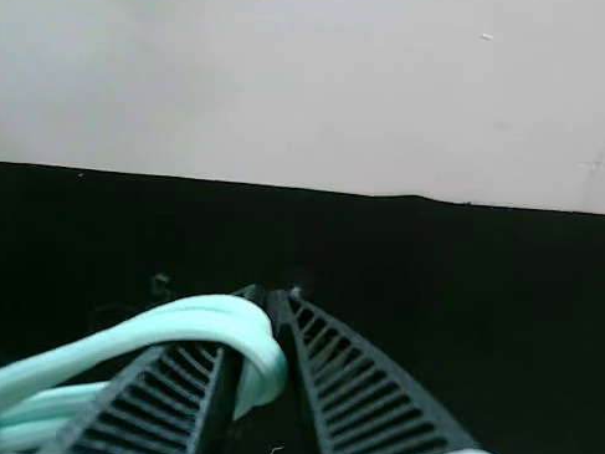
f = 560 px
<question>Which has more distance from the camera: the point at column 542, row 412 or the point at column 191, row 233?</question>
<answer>The point at column 191, row 233 is further.</answer>
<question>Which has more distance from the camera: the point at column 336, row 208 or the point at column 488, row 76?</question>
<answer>The point at column 336, row 208 is further.</answer>
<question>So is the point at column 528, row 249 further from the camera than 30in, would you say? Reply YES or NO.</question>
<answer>NO</answer>
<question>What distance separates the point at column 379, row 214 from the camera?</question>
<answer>Close to 18.2in.</answer>
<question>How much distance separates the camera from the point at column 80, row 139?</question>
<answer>It's 16.7in away.</answer>
